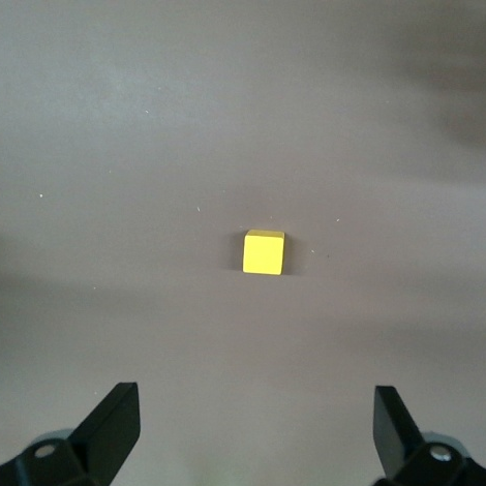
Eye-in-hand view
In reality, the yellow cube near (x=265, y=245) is 1.9 in wide.
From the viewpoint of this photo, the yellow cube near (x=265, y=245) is 20.2 in away.
